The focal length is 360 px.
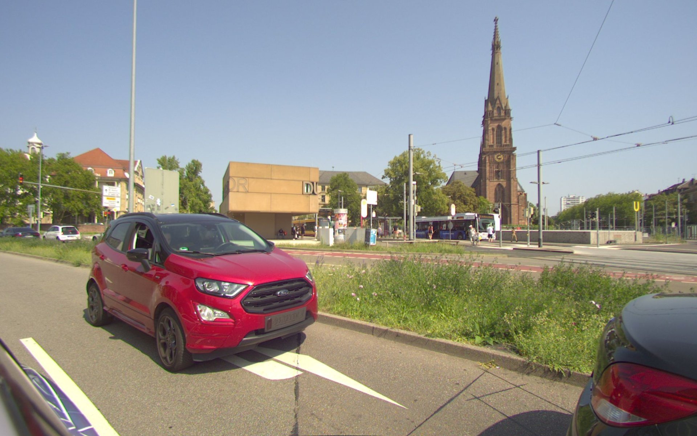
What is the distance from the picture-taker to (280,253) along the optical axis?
4573 millimetres

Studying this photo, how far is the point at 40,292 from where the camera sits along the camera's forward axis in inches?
320

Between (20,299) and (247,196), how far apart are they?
93.8ft

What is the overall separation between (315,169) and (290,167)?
2.70m

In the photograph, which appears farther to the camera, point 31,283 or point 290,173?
point 290,173

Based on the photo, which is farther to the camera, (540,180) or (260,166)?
(260,166)

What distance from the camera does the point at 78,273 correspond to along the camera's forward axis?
11367 mm

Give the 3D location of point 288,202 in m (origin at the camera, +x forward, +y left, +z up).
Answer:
(37.14, 5.66, 1.43)

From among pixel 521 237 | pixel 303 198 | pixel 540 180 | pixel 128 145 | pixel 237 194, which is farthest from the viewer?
pixel 521 237

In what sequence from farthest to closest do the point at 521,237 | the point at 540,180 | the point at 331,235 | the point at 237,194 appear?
the point at 521,237
the point at 237,194
the point at 540,180
the point at 331,235

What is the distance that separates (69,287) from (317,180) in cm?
3044

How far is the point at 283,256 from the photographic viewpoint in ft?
14.6

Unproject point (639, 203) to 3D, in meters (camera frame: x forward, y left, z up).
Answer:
(38.86, -31.79, 1.36)

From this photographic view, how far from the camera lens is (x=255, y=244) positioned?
518 centimetres

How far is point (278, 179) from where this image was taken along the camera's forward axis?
36.9 metres

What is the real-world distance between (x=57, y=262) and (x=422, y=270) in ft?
49.8

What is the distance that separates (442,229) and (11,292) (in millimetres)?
39113

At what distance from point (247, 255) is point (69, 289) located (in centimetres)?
678

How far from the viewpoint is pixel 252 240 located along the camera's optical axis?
5145 millimetres

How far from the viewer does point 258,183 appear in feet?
118

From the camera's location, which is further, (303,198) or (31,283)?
(303,198)

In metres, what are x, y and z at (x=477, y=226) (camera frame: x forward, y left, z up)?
(36.96, -13.77, -0.95)

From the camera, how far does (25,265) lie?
47.0ft
